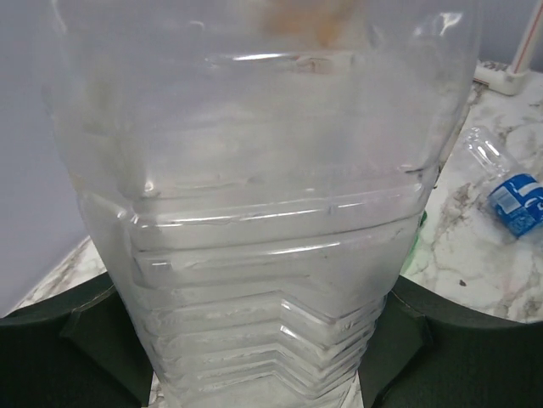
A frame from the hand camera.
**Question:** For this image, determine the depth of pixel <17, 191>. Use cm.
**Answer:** 53.1 centimeters.

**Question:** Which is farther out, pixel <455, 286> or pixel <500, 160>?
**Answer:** Pixel <500, 160>.

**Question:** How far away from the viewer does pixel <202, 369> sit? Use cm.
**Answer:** 7.3 centimeters.

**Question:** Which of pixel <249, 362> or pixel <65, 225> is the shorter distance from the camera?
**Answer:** Pixel <249, 362>.

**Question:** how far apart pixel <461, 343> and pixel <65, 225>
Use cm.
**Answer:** 70.4 centimeters.

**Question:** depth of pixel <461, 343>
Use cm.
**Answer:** 5.6 centimeters.

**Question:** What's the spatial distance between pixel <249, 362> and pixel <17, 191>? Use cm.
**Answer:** 61.7 centimeters.

